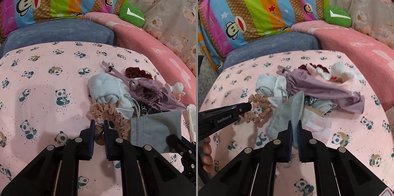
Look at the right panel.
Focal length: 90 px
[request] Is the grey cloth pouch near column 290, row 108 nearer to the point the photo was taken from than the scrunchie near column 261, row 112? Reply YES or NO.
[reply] YES
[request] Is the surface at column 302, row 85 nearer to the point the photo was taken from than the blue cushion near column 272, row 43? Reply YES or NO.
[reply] YES
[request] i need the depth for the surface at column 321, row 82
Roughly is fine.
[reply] It's about 14 cm away.
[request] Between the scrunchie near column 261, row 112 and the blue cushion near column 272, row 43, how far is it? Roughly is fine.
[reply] ~55 cm
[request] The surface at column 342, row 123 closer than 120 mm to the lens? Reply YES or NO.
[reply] NO
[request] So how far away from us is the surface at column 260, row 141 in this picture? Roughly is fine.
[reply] Its depth is about 16 cm.
